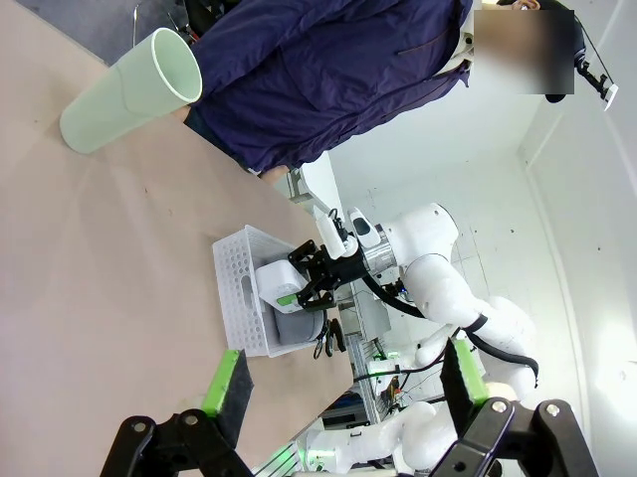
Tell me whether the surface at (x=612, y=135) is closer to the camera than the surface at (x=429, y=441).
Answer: No
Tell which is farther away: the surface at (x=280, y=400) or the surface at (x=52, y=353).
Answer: The surface at (x=280, y=400)
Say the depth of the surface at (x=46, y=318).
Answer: 264 millimetres
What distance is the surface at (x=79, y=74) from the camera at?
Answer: 356 millimetres
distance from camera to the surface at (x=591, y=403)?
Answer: 2498 millimetres
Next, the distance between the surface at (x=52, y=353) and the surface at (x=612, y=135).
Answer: 2769 millimetres
